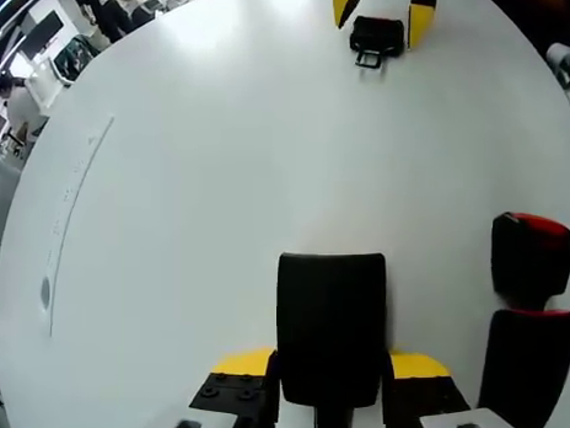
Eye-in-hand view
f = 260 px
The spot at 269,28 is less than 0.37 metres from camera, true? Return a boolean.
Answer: true
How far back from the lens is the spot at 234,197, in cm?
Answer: 17.7 centimetres
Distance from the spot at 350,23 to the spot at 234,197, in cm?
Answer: 23.6 centimetres
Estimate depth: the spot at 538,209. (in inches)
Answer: 4.5 inches
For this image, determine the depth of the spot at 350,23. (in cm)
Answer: 23.3 centimetres
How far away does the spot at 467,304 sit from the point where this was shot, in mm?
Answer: 112 millimetres
